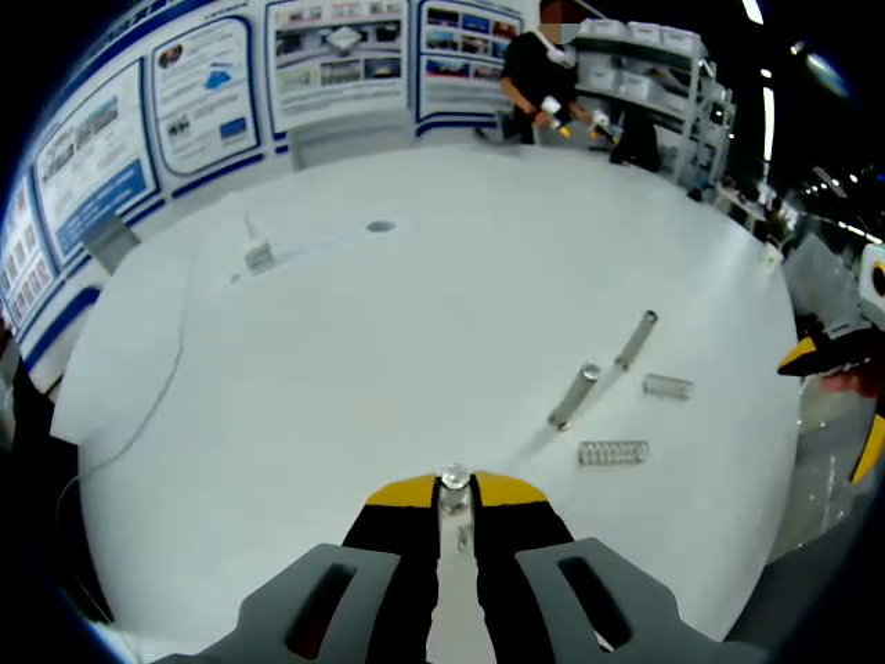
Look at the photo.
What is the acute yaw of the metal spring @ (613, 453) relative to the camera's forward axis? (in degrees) roughly 83 degrees
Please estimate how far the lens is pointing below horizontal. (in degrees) roughly 46 degrees
